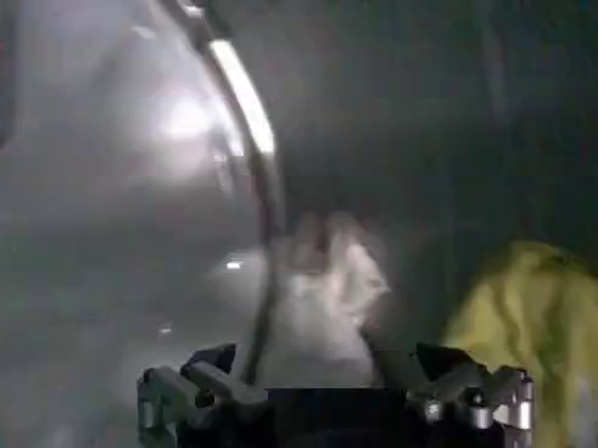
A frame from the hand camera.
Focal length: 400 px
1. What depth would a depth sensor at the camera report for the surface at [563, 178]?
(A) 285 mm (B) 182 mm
A
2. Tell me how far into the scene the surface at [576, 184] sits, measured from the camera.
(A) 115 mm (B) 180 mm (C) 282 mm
C
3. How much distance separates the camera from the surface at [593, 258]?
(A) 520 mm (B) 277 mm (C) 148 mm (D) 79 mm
B
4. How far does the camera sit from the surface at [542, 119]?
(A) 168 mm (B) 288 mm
B
